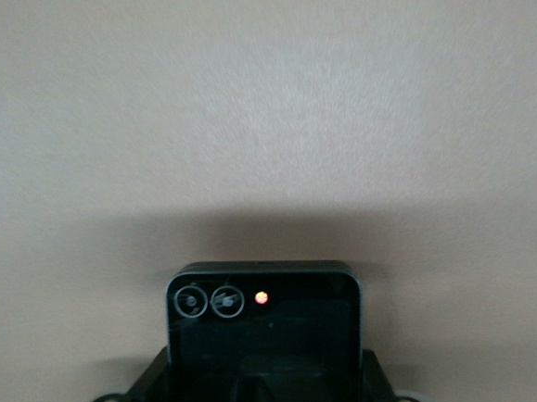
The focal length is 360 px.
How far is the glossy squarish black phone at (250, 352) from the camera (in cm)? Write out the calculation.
Physical span ≈ 6.9 cm
Endpoints: (169, 352), (360, 352)
Apparent span = 360 − 169 = 191 px
Distance from the camera = focal length × physical span / apparent span = 360 × 6.9 / 191 = 13.0 cm
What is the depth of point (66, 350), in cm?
14.6
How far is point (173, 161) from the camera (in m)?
0.136
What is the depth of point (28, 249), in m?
0.141
